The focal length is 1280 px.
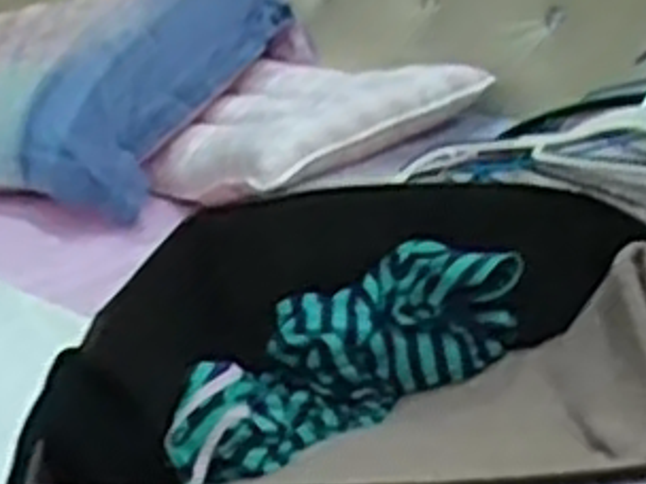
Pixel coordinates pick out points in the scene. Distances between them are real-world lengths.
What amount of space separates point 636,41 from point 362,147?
251mm

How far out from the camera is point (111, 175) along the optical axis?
1.28 meters

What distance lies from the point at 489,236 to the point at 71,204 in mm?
551

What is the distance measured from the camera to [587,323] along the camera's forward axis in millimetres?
801

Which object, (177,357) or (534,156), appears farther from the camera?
(534,156)

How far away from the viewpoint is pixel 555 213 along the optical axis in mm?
846

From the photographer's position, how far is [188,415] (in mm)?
820

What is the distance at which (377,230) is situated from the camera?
0.90 metres

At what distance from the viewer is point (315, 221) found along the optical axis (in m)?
0.89

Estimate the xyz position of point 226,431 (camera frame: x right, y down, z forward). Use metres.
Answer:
(-0.062, 0.122, 0.815)

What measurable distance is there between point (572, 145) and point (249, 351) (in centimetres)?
33.1

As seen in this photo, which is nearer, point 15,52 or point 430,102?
point 430,102

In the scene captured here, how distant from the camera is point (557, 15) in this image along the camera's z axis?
1.12 m

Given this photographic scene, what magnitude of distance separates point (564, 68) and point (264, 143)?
0.924 feet

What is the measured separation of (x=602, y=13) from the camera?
3.661ft

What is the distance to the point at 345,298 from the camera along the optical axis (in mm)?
899

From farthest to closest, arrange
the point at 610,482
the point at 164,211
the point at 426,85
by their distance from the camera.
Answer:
the point at 164,211 > the point at 426,85 > the point at 610,482

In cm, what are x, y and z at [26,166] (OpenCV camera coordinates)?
(-30.8, -7.9, 132.3)

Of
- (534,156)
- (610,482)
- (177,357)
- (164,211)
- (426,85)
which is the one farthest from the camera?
(164,211)

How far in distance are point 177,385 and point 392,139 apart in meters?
0.41

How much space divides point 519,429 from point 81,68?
706 millimetres

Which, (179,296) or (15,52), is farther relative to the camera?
(15,52)

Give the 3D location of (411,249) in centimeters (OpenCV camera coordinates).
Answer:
(6.0, 0.5, 87.2)
